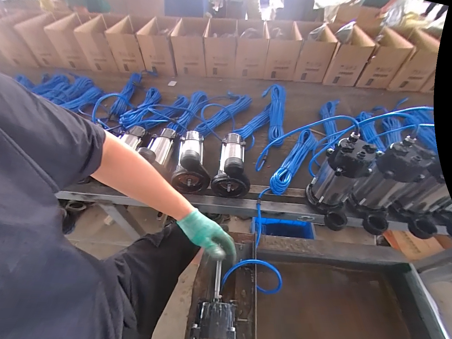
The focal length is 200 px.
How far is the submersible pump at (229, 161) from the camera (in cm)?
67.6
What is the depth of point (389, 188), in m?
0.47
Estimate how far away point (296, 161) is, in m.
0.71
